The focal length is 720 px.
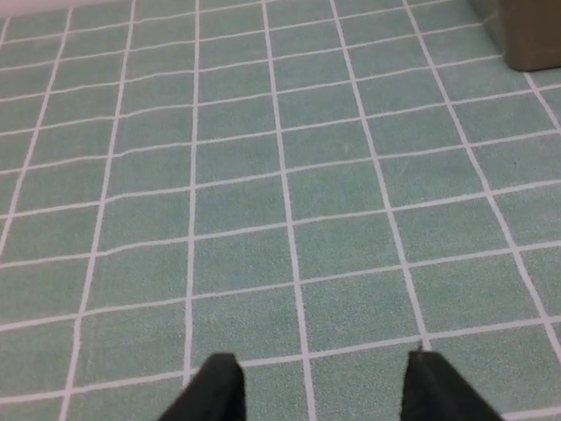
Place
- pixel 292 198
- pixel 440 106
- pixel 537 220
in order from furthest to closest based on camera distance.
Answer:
pixel 440 106
pixel 292 198
pixel 537 220

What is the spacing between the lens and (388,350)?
27.6cm

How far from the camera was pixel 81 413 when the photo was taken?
275mm

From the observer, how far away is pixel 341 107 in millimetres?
408

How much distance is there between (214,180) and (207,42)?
0.150m

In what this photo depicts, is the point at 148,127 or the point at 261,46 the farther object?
the point at 261,46

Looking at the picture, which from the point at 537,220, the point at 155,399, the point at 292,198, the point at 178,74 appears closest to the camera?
the point at 155,399

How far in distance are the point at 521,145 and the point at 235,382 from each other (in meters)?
0.291

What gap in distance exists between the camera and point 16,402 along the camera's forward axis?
283 millimetres

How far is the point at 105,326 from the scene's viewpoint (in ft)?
1.006

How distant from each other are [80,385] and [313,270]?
10.6 centimetres

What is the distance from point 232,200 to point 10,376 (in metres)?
0.128

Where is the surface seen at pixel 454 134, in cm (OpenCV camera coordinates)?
(9.1, -4.0, 37.4)

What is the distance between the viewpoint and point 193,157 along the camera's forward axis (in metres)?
0.392

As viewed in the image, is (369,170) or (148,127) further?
(148,127)

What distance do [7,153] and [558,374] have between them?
0.315 metres

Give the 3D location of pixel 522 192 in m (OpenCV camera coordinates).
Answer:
(0.113, -0.009, 0.334)

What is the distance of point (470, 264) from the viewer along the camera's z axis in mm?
304

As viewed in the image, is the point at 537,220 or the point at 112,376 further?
the point at 537,220

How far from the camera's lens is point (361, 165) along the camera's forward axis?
1.199ft

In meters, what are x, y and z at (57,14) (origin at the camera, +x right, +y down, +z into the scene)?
(-0.166, -0.145, 0.550)

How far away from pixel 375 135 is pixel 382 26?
12.1 cm

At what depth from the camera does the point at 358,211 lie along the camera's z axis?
34.0cm
